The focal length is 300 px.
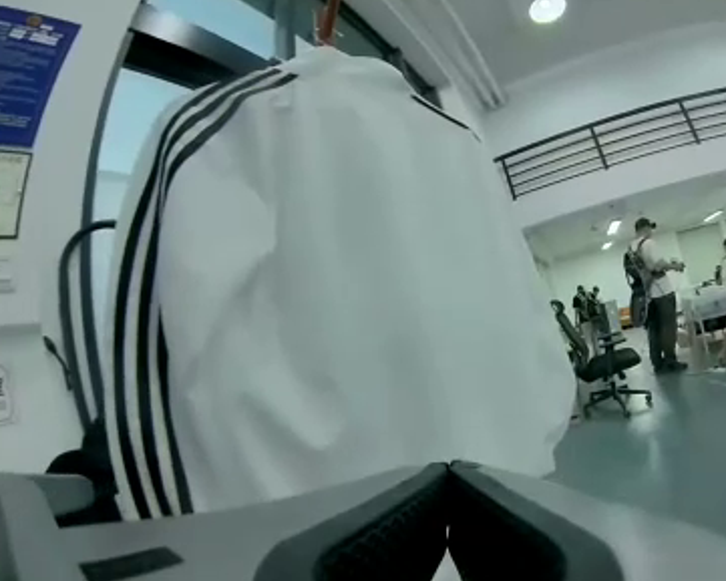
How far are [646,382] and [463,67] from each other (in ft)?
15.558

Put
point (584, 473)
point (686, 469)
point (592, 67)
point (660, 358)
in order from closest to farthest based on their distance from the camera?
1. point (686, 469)
2. point (584, 473)
3. point (660, 358)
4. point (592, 67)

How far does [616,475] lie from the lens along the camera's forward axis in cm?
117.4

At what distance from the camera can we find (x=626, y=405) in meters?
1.955

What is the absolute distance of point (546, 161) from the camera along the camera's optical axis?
394.6 centimetres

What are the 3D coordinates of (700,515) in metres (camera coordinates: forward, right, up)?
(0.585, 1.411, -1.023)

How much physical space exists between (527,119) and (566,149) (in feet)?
2.686

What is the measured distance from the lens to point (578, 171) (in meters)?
3.645

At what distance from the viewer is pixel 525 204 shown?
4185mm

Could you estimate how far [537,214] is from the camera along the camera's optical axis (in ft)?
13.319

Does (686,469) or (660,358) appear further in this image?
(660,358)

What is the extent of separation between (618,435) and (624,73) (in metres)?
5.139

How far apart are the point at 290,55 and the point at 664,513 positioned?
333.1 cm

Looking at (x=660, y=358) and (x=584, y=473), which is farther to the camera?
(x=660, y=358)

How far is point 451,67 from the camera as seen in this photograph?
362.3cm

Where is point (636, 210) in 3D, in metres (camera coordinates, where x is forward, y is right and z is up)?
(3.580, 4.315, 1.440)

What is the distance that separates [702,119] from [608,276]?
3.478m

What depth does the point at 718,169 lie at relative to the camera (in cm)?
221.5

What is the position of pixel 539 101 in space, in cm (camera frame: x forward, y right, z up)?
(390.4, 262.2, 313.5)

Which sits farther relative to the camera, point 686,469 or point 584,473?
point 584,473

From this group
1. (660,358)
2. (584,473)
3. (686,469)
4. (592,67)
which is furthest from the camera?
(592,67)

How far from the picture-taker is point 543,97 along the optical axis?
3.856m

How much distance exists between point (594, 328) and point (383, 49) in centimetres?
577.9
